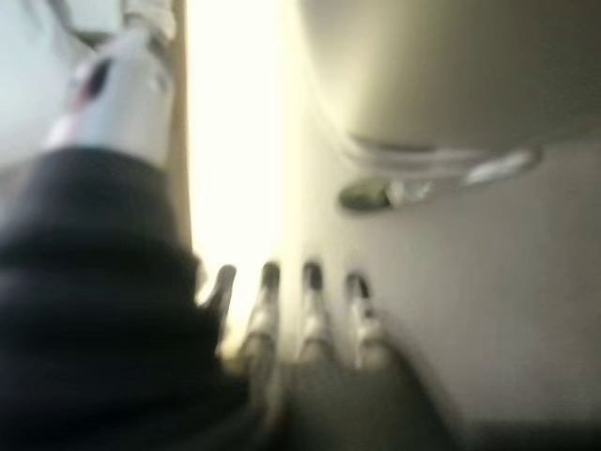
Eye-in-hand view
1. In this picture, how far from the camera is point column 311, row 158 (millimeters)?
Around 652 mm.
2. Where along the depth axis is point column 517, row 335, counting from the camera (millimeters)?
Around 576 mm.
3. what is distance between point column 311, row 158 and point column 418, row 212
Measure in millimeters.
Around 255 mm.
4. What is the depth value of point column 418, row 212 (millimeters)?
Around 627 mm.
5. Is the camera closer to point column 193, row 97 than to point column 349, row 190?
Yes.
6. Find the depth of point column 420, row 220. Measure in millimeters.
Around 626 mm.
7. Determine whether point column 476, row 362 is located at a distance greater than 1200 mm from the camera.
No.
